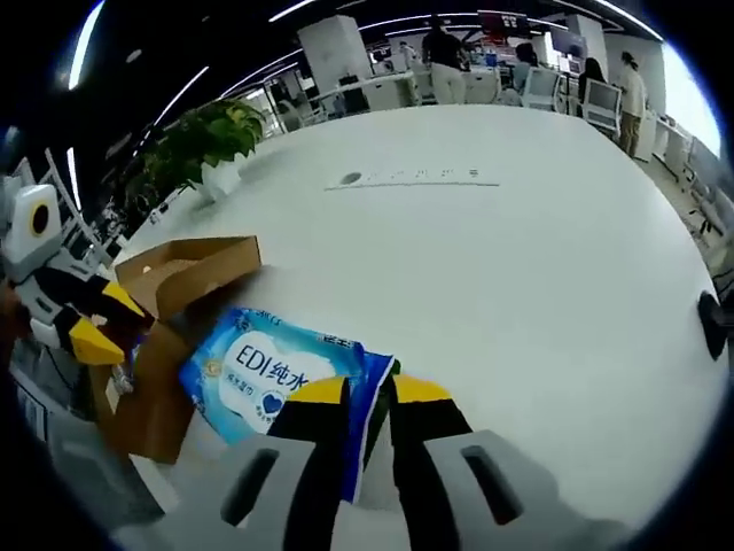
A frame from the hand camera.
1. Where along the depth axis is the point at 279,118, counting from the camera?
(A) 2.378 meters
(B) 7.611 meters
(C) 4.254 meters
C
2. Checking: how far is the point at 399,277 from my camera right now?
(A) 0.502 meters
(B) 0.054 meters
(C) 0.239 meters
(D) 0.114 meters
C
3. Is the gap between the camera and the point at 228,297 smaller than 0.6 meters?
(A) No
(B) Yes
B
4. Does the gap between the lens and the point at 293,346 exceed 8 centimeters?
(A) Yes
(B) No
A
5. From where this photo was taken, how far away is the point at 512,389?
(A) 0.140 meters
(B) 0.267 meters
A
